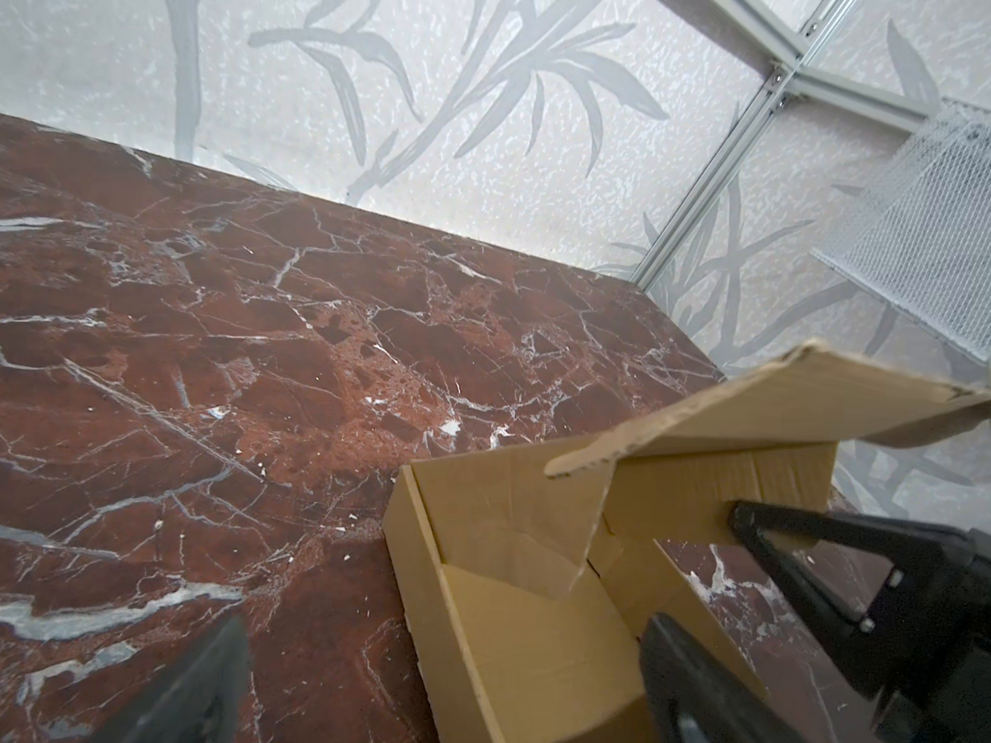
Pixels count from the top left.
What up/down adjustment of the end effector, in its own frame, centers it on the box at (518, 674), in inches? 6.0 down
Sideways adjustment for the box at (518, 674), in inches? 1.7 right
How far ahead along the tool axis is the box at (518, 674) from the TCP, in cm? 9.0
